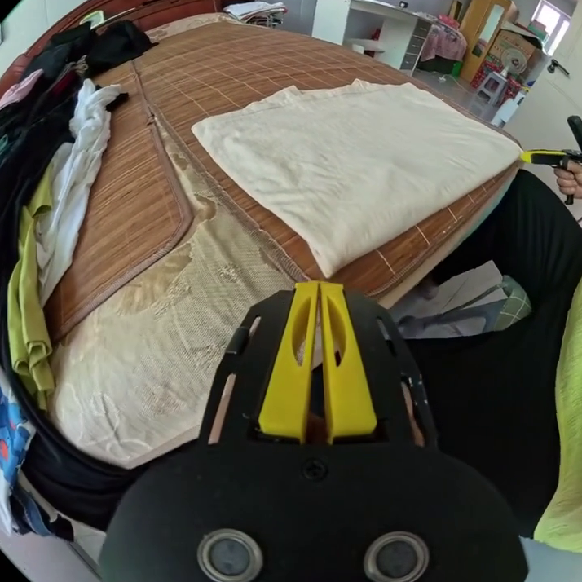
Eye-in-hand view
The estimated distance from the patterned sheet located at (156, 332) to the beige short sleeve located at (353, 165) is 300 mm.
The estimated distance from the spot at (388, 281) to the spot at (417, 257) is 47 mm.
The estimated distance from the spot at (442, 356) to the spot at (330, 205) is 217 mm.
